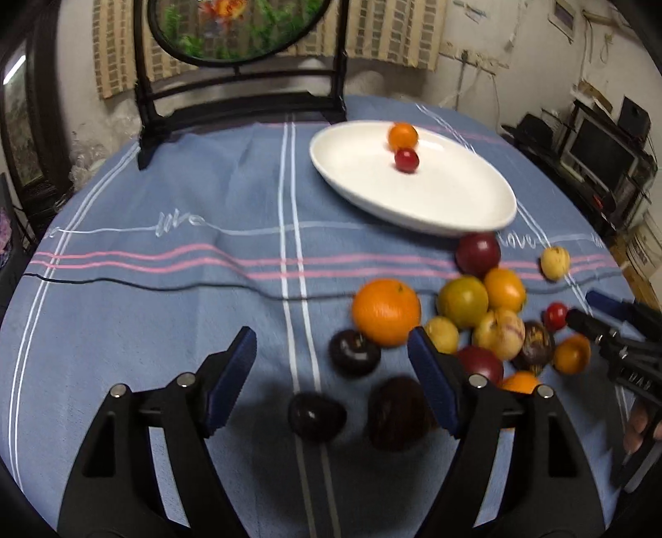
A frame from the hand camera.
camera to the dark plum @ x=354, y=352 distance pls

134 millimetres

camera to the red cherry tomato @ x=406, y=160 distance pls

271 millimetres

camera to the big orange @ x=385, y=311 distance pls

140 millimetres

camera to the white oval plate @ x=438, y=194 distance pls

270 millimetres

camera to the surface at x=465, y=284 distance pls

153 millimetres

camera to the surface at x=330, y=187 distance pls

262 millimetres

